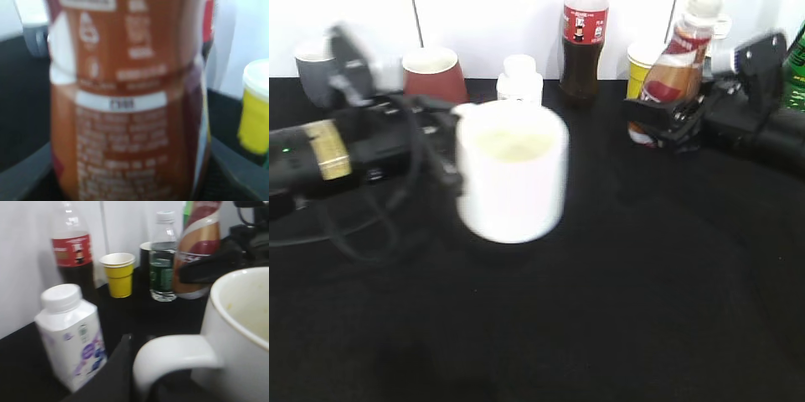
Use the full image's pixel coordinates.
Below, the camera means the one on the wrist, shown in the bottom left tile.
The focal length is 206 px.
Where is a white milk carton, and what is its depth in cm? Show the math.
Location: (71, 335)
Endpoints: (44, 346), (100, 325)
Span in the image = √((100 - 44)² + (346 - 325)²) = 60 px
Actual span ≈ 7.0 cm
Distance = focal length · actual span / span in the image = 206 · 7.0 / 60 = 24.0 cm
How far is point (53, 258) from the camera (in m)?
0.402
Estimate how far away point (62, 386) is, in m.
0.259
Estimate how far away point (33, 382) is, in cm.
26.7
